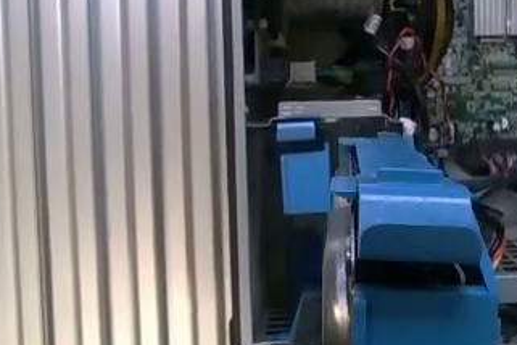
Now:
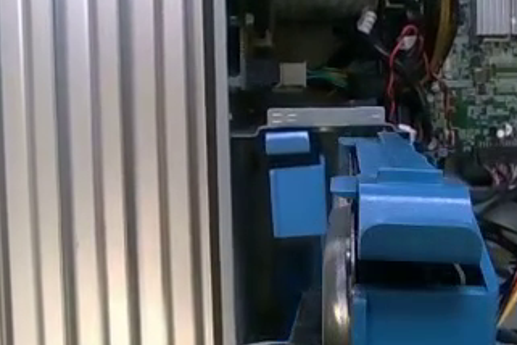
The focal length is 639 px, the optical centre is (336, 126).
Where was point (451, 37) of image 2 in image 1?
[448, 39]
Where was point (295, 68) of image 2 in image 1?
[304, 66]
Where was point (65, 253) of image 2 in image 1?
[99, 235]
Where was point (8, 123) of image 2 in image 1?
[49, 117]
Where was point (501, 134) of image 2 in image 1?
[498, 127]
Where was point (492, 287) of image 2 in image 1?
on the gripper
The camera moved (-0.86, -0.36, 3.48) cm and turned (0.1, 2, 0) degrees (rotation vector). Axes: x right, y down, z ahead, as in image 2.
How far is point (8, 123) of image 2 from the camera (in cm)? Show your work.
In image 1: (49, 117)
Lens distortion: small
Corrected for the turn = (49, 117) rotated by (-0.1, -2, 0) degrees = (22, 118)
Shift in x = 22 - 8 = 14 px
Pixels from centre = 22 - 336 = -314 px
Depth = (focal length × move right - pixels from centre × move ahead) / shift = (639 × (-0.86) - (-314) × 3.48) / 14 = (-549.54 - (-1092.72)) / 14 = 543.18 / 14 = 38.8 cm
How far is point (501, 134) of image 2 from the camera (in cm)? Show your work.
In image 1: (498, 127)
Lens distortion: small
Corrected for the turn = (498, 127) rotated by (-0.1, -2, 0) degrees = (474, 128)
Shift in x = 474 - 501 = -27 px
Pixels from centre = 474 - 336 = 138 px
Depth = (focal length × move right - pixels from centre × move ahead) / shift = (639 × (-0.86) - 138 × 3.48) / (-27) = (-549.54 - 480.24) / (-27) = -1029.78 / (-27) = 38.1 cm
